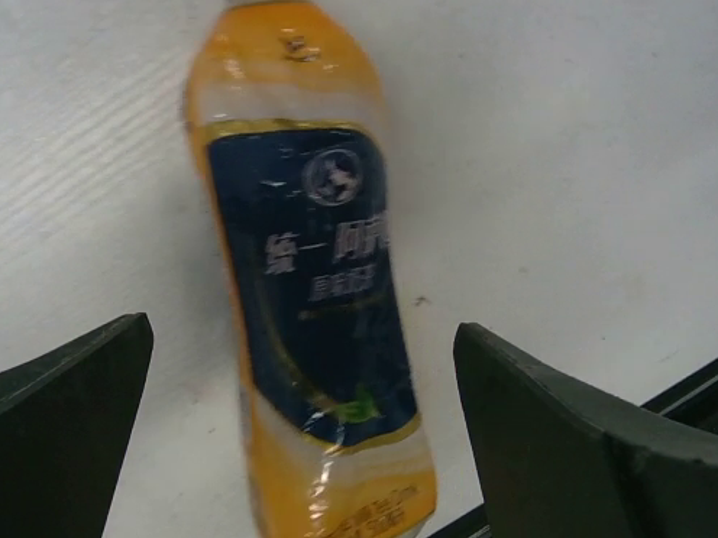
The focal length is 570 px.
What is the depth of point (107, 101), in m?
0.205
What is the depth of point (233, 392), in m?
0.238
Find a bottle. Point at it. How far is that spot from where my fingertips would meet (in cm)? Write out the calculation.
Where the fingertips would meet: pixel (299, 332), depth ~ 14.9 cm
Bottle: pixel (284, 109), depth ~ 16.4 cm
Ahead = object depth - fingertip depth = 16.4 - 14.9 = 1.5 cm
Right of the fingertips ~ -0.5 cm
Down from the fingertips ~ -6.2 cm
Total distance = sqrt(ahead**2 + right**2 + down**2) = sqrt(1.5**2 + (-0.5)**2 + (-6.2)**2) = 6.4 cm
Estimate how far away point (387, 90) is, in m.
0.218
